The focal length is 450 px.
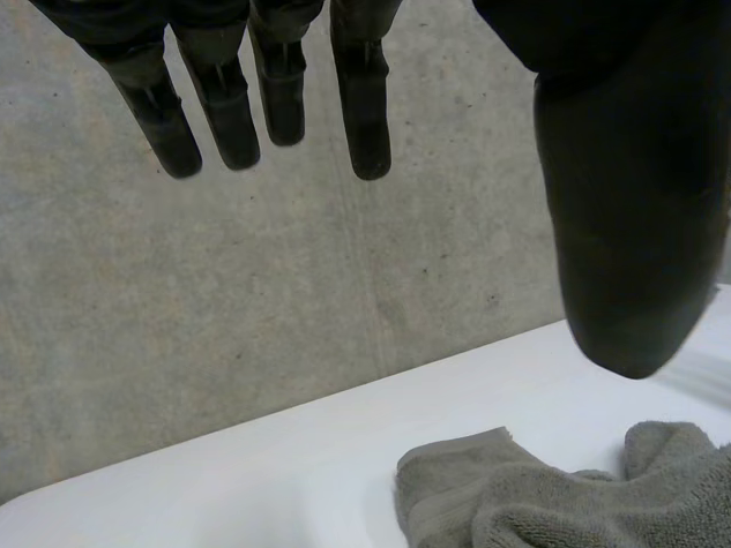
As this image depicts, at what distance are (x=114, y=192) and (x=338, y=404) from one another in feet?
1.39

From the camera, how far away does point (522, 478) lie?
0.34 m

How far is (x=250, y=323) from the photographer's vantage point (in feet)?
2.16

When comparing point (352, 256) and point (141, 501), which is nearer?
point (141, 501)

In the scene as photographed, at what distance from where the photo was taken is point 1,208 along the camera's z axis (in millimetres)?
551

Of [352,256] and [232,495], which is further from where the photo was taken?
[352,256]

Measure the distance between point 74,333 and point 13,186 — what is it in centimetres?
19.7

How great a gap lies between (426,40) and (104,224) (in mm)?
522

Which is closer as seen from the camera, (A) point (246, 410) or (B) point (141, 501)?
(B) point (141, 501)

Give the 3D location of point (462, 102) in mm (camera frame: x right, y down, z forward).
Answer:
(151, -268, 705)

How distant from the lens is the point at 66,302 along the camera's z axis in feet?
1.92

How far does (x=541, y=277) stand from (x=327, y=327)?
0.39m

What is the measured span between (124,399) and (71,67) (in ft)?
1.42

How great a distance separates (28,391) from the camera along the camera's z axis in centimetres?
58.6

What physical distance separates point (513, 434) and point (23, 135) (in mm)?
691

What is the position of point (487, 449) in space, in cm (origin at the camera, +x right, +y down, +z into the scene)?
(12.7, 18.2, 46.6)

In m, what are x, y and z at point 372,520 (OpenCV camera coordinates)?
(0.007, 0.248, 0.449)

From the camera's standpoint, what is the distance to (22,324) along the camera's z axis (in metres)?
0.57

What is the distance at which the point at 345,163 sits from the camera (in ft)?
2.19

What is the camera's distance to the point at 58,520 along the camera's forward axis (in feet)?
1.75

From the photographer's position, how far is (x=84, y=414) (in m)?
0.61
